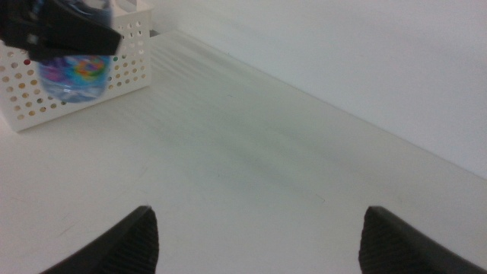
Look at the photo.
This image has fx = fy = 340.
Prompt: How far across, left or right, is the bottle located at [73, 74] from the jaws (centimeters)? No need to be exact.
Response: left: 16

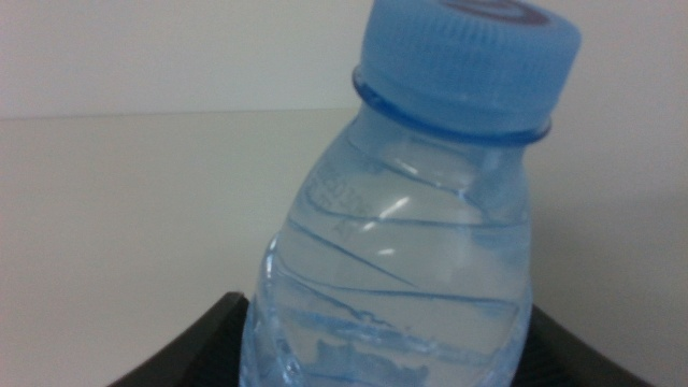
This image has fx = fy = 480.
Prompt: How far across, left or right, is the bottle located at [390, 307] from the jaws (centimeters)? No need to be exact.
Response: right: 2

